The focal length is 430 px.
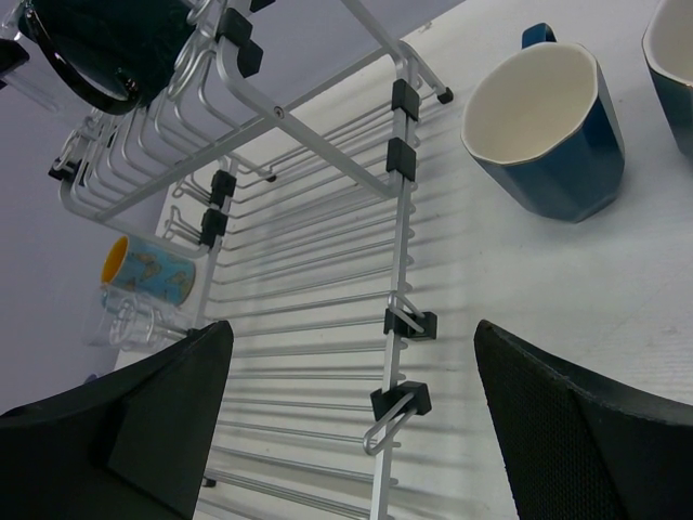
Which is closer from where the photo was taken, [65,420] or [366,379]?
[65,420]

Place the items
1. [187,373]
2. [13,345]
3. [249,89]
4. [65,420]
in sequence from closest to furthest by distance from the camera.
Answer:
1. [65,420]
2. [187,373]
3. [249,89]
4. [13,345]

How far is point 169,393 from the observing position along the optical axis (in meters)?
0.10

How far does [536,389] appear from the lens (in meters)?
0.10

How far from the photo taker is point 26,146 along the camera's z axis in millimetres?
761

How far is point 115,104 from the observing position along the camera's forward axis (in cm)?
27.0

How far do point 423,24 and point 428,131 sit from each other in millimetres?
173

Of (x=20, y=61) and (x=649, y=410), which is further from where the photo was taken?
(x=20, y=61)

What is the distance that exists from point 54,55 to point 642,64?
0.41 meters

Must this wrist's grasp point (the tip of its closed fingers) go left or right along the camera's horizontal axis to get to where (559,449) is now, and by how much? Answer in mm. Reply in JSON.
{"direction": "right", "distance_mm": 43}

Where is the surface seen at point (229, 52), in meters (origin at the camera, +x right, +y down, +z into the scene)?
(-0.070, -0.118, 0.234)

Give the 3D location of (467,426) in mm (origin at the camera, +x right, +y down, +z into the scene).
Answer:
(85, 121, 321)

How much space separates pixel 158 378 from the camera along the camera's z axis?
9.2 cm

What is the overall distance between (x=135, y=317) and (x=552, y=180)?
0.52m

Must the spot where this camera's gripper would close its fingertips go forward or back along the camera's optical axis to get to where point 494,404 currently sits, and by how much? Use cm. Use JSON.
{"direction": "back", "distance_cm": 2.3}

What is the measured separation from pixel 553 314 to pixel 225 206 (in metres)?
0.42

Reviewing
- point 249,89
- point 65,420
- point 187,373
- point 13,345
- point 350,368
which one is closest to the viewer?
point 65,420

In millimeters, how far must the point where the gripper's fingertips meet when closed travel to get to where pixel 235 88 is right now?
158

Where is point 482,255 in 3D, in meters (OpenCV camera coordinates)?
(0.108, -0.010, 0.362)

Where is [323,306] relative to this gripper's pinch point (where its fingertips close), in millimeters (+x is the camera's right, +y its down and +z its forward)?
(-34, 25, 322)

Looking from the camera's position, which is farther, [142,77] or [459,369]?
[459,369]

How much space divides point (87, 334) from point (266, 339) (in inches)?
11.20

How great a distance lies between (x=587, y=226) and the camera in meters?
0.31

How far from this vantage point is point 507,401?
0.376ft

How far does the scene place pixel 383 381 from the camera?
0.30 meters

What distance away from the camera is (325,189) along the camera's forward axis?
54.5 centimetres

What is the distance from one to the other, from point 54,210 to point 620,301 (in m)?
0.90
